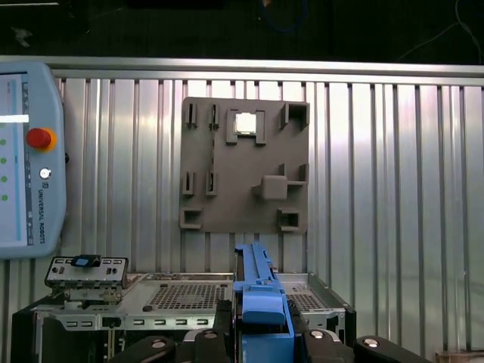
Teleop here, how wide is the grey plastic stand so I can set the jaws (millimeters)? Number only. 199
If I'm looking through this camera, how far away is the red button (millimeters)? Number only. 420
